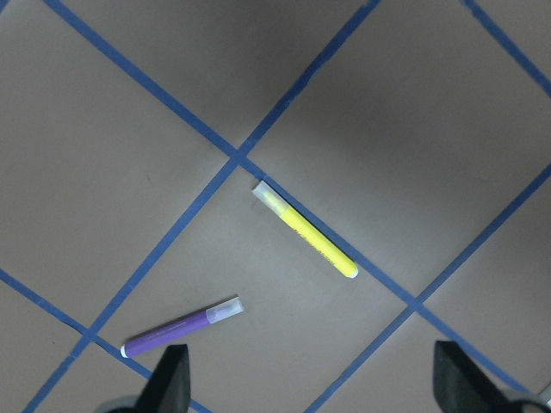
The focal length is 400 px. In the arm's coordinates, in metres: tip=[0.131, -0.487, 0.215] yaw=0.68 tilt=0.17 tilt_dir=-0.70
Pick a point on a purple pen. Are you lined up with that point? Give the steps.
Purple pen: pixel (175, 330)
Where the gripper would land: (283, 207)
Gap right in the picture ~ -0.109 m
Gap up in the picture ~ -0.125 m
Picture right, in the arm's axes = (cos(yaw), sin(yaw)) = (cos(0.68), sin(0.68)) = (0.778, 0.629)
Picture up, in the arm's axes = (-sin(yaw), cos(yaw)) = (-0.629, 0.778)
Move = gap right * picture right + gap up * picture up = -0.109 * (0.778, 0.629) + (-0.125) * (-0.629, 0.778) = (-0.006, -0.166) m
Goal = tip + move = (0.131, -0.487) + (-0.006, -0.166) = (0.125, -0.653) m
Length of the move = sqrt((-0.006)**2 + (-0.166)**2) = 0.166 m
Lined up (within 0.02 m)? 0.166 >= 0.02, so no
